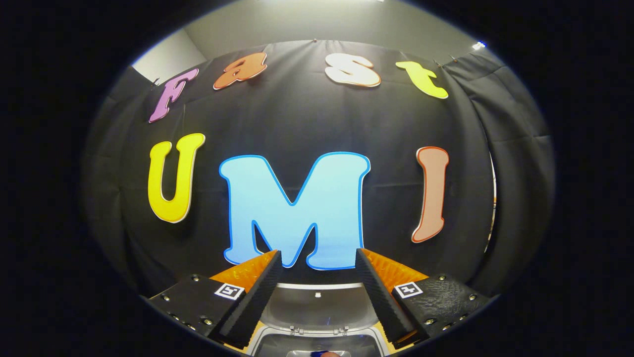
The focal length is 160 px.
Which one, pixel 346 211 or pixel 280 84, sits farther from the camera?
pixel 280 84

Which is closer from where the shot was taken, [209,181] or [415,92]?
[209,181]

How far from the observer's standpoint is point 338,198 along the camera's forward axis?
0.316m

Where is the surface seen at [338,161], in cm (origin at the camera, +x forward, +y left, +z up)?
(33.2, -4.5, 5.3)

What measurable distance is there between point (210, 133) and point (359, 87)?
452mm

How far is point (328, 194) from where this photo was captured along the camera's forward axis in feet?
1.037

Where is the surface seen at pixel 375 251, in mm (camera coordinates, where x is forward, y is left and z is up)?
(322, -138, -181)

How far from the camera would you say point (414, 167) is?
0.344 meters

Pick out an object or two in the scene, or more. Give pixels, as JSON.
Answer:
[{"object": "lid", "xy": [317, 300]}]

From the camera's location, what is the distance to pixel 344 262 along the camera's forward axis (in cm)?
29.6

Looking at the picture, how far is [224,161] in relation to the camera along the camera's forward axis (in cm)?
32.6

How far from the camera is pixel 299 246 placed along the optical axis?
0.297m

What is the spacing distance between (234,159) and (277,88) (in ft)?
0.851

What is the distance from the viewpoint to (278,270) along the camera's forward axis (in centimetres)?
12.4

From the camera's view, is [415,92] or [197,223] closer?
[197,223]

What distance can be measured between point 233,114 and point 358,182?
37.9cm

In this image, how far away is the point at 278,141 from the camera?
0.339 m

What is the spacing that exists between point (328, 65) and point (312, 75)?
0.310 feet
